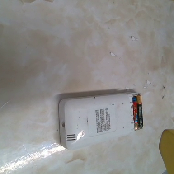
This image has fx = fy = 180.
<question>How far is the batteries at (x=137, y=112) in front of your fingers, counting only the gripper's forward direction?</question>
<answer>12.1 centimeters</answer>
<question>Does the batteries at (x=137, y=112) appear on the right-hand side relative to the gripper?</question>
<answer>yep</answer>
